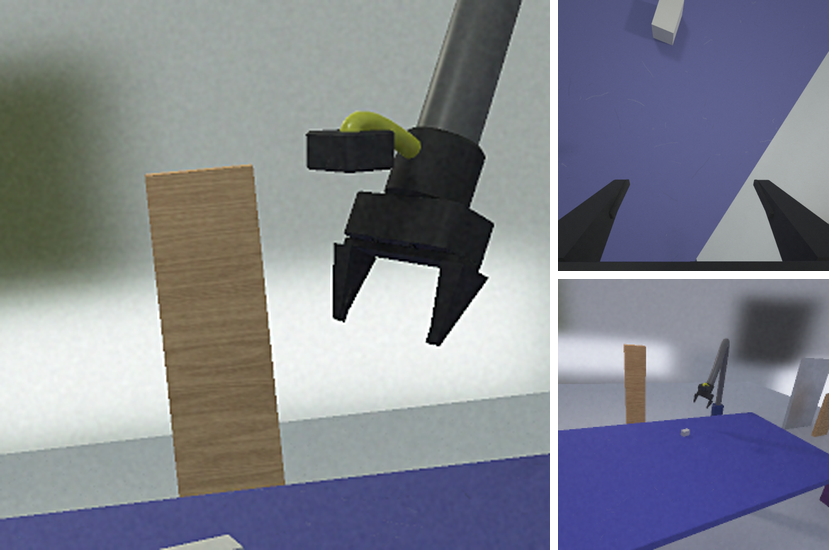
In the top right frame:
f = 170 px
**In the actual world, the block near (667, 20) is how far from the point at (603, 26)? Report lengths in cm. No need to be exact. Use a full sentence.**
The direct distance between the block near (667, 20) and the point at (603, 26) works out to 8 cm.

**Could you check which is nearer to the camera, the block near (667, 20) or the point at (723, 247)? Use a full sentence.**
Of the point at (723, 247) and the block near (667, 20), the one nearer the lens is the block near (667, 20).

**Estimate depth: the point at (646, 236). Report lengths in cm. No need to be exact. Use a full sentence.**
In this image, the depth of the point at (646, 236) is roughly 22 cm.

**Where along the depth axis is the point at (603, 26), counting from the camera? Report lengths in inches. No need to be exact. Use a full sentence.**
The estimated depth of the point at (603, 26) from the camera is 8 in.

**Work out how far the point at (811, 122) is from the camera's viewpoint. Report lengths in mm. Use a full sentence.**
Looking through the camera, the point at (811, 122) is about 1233 mm away.

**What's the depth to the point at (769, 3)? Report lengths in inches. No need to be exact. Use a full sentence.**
From the viewpoint of this photo, the point at (769, 3) is 9 in away.

